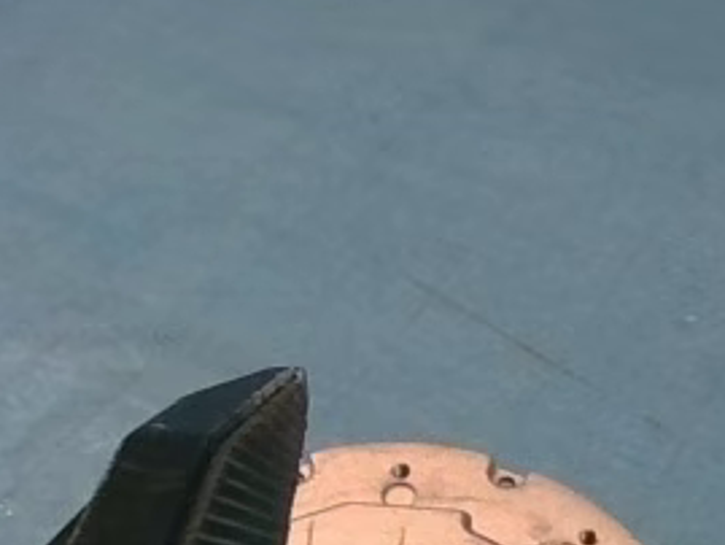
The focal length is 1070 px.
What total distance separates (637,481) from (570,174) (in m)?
0.106

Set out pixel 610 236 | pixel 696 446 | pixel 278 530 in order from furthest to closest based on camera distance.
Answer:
pixel 610 236
pixel 696 446
pixel 278 530

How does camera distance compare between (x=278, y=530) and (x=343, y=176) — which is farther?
(x=343, y=176)

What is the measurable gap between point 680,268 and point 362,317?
81 millimetres

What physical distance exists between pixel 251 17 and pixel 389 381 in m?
0.183

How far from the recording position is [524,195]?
28.9 centimetres

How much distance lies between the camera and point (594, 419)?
229 mm

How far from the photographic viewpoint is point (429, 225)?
0.281 meters

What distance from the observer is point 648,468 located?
218 mm

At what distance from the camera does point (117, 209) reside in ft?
0.962

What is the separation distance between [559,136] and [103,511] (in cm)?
25.2

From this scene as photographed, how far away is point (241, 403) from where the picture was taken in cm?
9.0

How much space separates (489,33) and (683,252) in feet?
0.406

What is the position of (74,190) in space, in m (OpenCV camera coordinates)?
(-0.078, -0.023, 0.300)

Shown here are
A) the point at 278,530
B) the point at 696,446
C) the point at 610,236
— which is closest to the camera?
the point at 278,530

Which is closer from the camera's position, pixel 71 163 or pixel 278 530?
pixel 278 530

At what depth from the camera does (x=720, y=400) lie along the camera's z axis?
23.0 cm

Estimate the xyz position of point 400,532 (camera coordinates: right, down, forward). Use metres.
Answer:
(0.006, 0.039, 0.158)

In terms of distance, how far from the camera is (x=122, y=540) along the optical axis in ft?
0.233

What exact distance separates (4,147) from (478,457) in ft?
0.663

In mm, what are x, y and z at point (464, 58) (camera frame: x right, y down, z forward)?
(34, -70, 345)

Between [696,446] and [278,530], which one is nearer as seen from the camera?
[278,530]

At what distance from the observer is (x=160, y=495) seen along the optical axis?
0.246ft
